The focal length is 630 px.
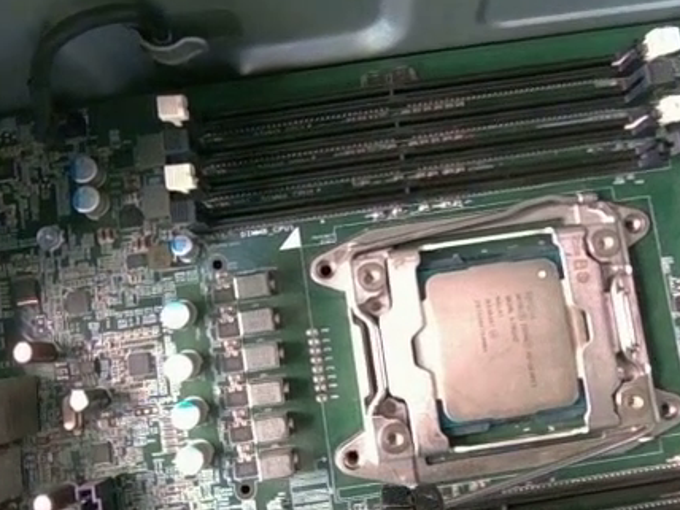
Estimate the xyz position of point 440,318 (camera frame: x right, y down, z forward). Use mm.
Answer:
(29, 18, 179)

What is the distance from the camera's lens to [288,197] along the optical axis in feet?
0.629

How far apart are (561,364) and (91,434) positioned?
0.454ft

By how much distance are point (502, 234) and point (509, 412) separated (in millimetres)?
52

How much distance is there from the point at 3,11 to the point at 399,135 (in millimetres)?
108

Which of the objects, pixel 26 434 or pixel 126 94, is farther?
pixel 126 94

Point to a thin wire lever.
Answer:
(507, 216)

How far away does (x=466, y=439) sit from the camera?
178 mm

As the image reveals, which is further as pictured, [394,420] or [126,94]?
[126,94]

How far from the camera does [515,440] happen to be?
0.176m

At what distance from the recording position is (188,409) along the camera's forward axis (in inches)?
7.02

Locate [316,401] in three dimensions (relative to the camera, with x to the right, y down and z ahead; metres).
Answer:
(-0.007, 0.043, 0.185)

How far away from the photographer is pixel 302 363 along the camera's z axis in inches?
7.34

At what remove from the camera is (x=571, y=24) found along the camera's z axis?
19.2 cm

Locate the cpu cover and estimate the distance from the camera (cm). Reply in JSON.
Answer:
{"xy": [606, 332], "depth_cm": 17.7}

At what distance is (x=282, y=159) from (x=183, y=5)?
51 mm

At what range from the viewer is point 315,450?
0.601 feet

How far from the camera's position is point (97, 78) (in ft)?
0.622
